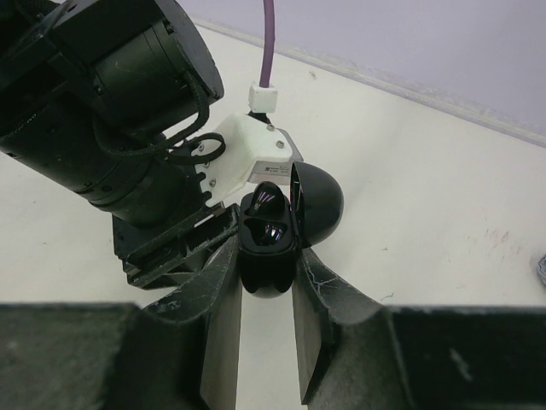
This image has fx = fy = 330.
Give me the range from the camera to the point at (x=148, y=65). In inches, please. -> It's about 5.9 inches away.
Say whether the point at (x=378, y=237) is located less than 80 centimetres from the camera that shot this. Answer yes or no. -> yes
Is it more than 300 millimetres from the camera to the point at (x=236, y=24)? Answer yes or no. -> yes
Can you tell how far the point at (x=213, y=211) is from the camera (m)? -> Around 0.229 metres.
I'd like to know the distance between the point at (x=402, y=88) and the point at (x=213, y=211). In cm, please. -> Straight line: 50.2 centimetres.
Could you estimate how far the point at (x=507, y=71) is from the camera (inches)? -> It's roughly 19.4 inches from the lens.
